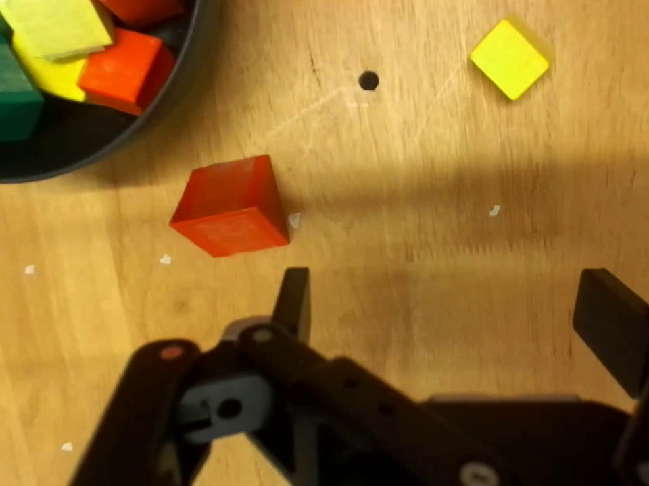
Question: what's the gap in depth from the small yellow block at <510, 60> to pixel <362, 106>
Answer: Looks like 3.3 cm.

Question: what's the gap in depth from pixel <53, 171> to the red block at <125, 69>
Answer: Looks like 3.0 cm.

Question: Estimate the camera's range to pixel <555, 355>.
Answer: Approximately 24.2 cm.

Question: What's the camera depth reading for pixel <165, 297>?
Answer: Pixel <165, 297> sits about 27.0 cm away.

